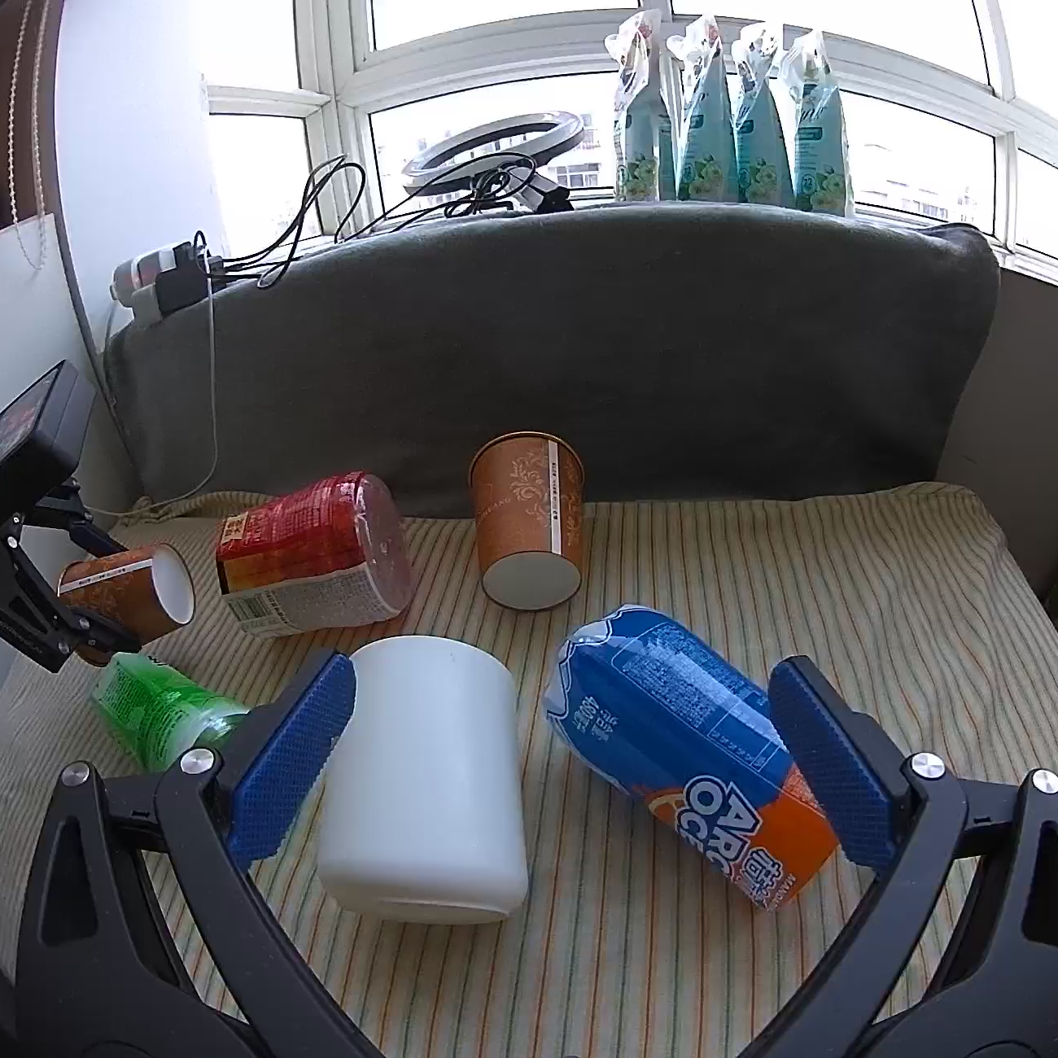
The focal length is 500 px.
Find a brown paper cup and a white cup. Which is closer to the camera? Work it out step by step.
Brown paper cup: at (524, 479), depth ≈ 26.6 cm
White cup: at (421, 832), depth ≈ 11.7 cm
Depths: 11.7 < 26.6
Answer: white cup
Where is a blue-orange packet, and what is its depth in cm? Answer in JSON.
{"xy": [642, 699], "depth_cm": 15.3}
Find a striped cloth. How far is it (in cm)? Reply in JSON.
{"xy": [900, 601], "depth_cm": 22.9}
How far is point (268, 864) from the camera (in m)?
0.155
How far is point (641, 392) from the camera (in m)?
0.332
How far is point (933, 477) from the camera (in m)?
0.345
